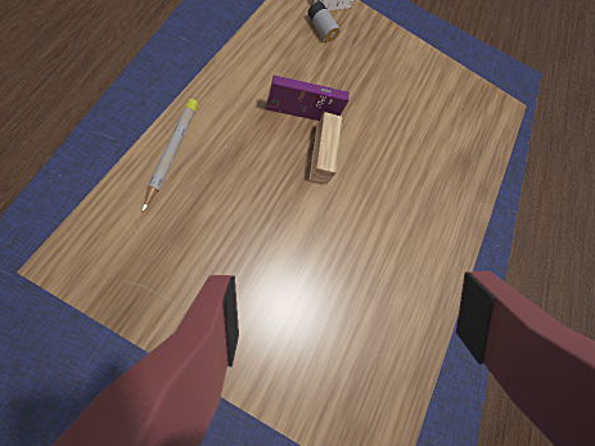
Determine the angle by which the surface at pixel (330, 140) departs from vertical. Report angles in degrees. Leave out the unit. 90
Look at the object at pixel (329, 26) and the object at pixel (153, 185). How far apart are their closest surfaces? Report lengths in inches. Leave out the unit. 8
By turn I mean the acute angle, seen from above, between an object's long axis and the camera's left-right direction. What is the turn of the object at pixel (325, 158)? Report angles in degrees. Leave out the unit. 82
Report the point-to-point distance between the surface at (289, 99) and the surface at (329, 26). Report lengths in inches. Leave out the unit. 6
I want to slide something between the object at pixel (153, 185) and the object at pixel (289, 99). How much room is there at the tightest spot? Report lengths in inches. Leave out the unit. 3
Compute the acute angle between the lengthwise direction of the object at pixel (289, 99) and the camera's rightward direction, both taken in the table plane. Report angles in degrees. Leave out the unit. 4
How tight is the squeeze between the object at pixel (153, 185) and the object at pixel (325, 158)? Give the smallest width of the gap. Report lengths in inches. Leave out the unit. 6
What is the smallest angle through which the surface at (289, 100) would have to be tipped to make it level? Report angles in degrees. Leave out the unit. 90
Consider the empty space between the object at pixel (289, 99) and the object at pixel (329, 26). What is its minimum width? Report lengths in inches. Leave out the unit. 5
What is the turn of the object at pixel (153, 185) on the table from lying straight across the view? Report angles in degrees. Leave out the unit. 75
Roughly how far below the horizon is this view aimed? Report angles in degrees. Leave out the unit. 67
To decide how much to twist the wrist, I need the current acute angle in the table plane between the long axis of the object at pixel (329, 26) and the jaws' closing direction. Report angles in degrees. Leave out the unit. 62
